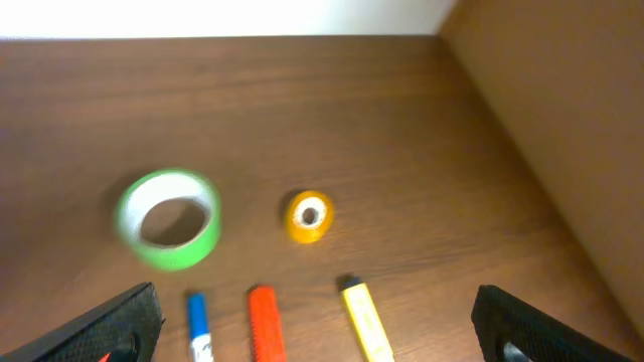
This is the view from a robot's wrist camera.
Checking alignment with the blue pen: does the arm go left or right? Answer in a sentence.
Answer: In this image, the blue pen sits on the gripper's left.
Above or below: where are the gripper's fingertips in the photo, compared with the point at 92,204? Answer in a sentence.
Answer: In the photo, the gripper's fingertips are below the point at 92,204.
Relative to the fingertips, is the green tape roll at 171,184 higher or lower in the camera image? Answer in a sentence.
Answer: In the camera image, the green tape roll at 171,184 appears higher than the fingertips.
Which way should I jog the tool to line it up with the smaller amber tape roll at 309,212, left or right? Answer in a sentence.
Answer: To reach the smaller amber tape roll at 309,212, the hand has to go left.
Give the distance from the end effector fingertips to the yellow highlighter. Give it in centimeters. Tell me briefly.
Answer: Distance from the fingertips to the yellow highlighter: 26.9 cm.
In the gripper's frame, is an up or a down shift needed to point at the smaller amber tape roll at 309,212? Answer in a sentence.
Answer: In the tool frame, pointing straight at the smaller amber tape roll at 309,212 requires the gripper to move down.
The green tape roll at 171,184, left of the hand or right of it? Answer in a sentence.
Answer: The green tape roll at 171,184 is positioned to the gripper's left.
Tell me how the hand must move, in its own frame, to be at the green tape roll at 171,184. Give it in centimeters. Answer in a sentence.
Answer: The fingertips will meet the green tape roll at 171,184 after a gripper-frame move of 15.5 cm left, 7.4 cm down and 23.4 cm forward.
